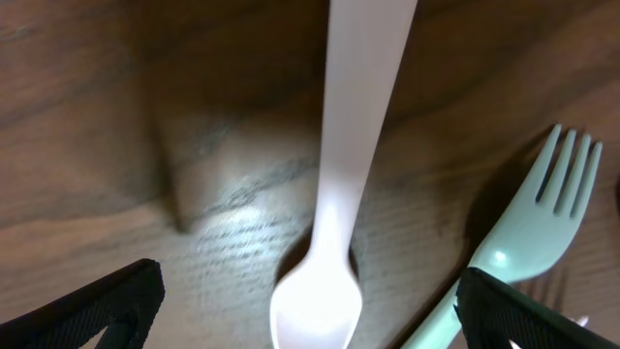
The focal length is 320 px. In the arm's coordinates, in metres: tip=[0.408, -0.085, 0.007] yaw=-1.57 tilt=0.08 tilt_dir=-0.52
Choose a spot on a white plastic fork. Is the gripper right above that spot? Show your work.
White plastic fork: pixel (526, 242)
Where the gripper would land: (305, 258)
Error right in the image ≈ 0.068 m
Error up in the image ≈ 0.012 m
Image right, in the arm's axes = (cos(yaw), sin(yaw)) = (cos(-1.57), sin(-1.57)) = (0.001, -1.000)
Image up, in the arm's axes = (-sin(yaw), cos(yaw)) = (1.000, 0.001)
Move = error right × image right + error up × image up = 0.068 × (0.001, -1.000) + 0.012 × (1.000, 0.001) = (0.012, -0.068) m
Target = tip + move = (0.408, -0.085) + (0.012, -0.068) = (0.420, -0.153) m
Length of the move = √(0.012² + (-0.068)²) = 0.069 m
Lined up (within 0.02 m)? 0.069 ≥ 0.02, so no
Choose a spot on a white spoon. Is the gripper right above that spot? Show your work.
White spoon: pixel (315, 310)
Where the gripper would land: (305, 258)
Error right in the image ≈ 0.004 m
Error up in the image ≈ -0.024 m
Image right, in the arm's axes = (cos(yaw), sin(yaw)) = (cos(-1.57), sin(-1.57)) = (0.001, -1.000)
Image up, in the arm's axes = (-sin(yaw), cos(yaw)) = (1.000, 0.001)
Move = error right × image right + error up × image up = 0.004 × (0.001, -1.000) + (-0.024) × (1.000, 0.001) = (-0.024, -0.004) m
Target = tip + move = (0.408, -0.085) + (-0.024, -0.004) = (0.384, -0.089) m
Length of the move = √((-0.024)² + (-0.004)²) = 0.024 m
Lined up (within 0.02 m)? 0.024 ≥ 0.02, so no
